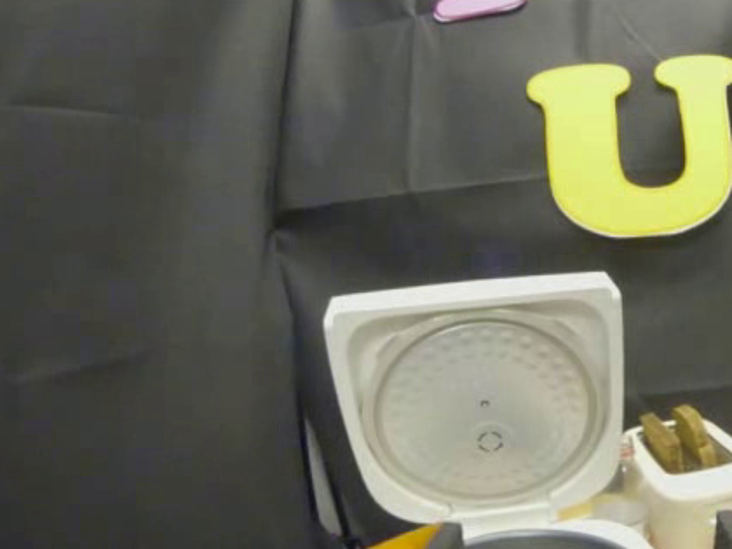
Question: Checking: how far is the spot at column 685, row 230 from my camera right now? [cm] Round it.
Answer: ~77 cm

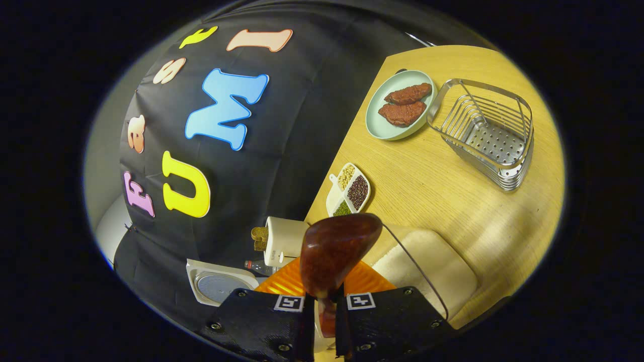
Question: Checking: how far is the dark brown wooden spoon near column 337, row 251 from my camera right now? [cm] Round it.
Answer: ~7 cm

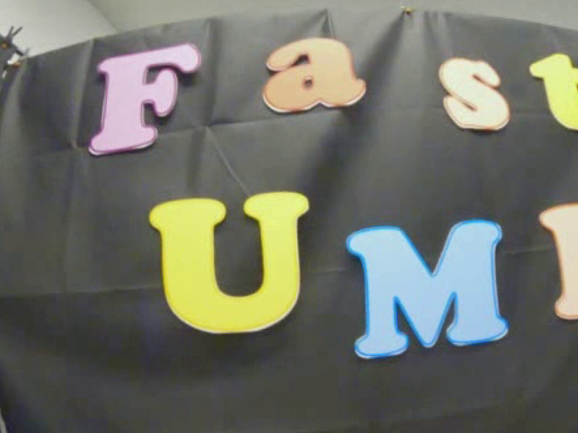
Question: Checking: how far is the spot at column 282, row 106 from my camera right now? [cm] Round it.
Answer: ~102 cm

